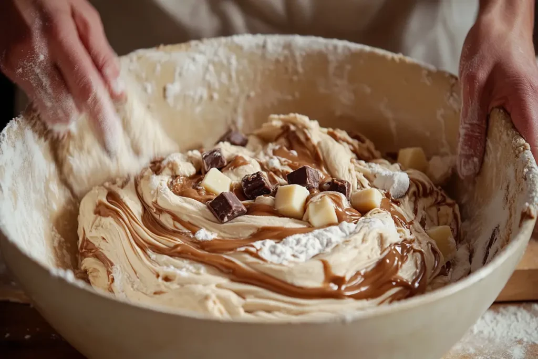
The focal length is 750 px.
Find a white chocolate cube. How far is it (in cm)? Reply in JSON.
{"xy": [443, 240], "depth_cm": 54.0}
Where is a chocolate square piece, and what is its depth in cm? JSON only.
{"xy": [226, 206], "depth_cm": 53.3}
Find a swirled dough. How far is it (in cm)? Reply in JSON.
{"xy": [261, 240], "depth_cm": 50.7}
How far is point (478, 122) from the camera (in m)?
0.57
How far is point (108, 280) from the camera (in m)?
0.51
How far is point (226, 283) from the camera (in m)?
0.48
